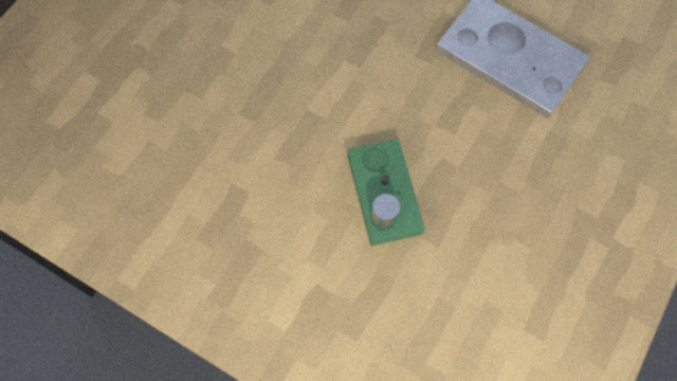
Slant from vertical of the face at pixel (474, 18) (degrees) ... 90
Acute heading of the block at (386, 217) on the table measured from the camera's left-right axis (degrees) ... 77
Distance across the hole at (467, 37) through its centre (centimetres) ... 3
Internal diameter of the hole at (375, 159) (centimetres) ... 3
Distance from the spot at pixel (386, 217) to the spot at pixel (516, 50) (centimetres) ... 34
